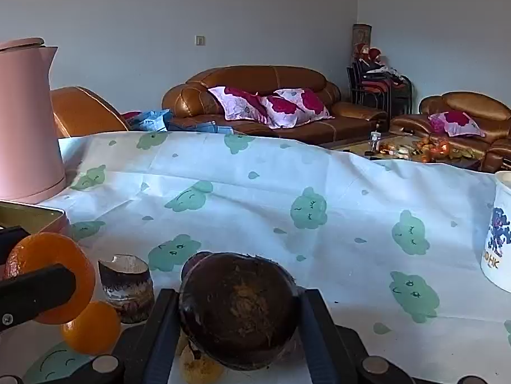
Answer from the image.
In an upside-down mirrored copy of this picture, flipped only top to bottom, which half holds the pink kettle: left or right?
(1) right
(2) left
2
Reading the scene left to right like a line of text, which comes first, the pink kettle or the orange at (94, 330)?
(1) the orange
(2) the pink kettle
2
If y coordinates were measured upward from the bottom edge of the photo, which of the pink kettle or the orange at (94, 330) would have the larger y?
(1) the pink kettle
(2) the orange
1
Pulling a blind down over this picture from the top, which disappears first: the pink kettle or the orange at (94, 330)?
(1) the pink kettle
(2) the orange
1
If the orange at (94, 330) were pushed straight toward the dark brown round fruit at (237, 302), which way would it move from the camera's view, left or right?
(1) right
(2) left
1
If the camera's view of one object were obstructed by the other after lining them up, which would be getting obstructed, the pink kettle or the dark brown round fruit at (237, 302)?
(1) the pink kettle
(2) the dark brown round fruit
1
